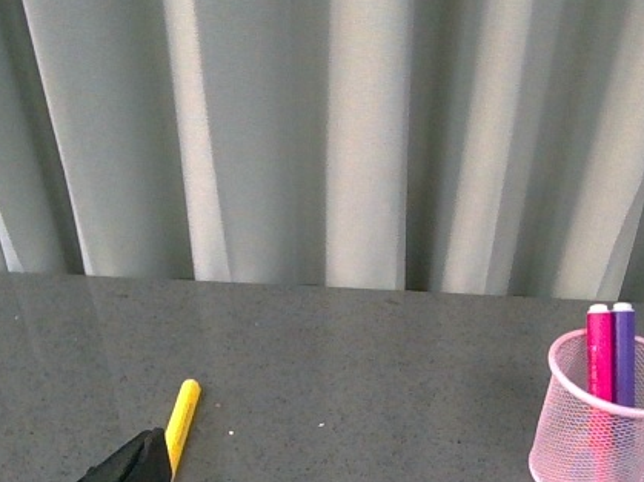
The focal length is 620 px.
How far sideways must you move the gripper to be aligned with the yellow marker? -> left by 0.138m
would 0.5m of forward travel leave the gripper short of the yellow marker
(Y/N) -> N
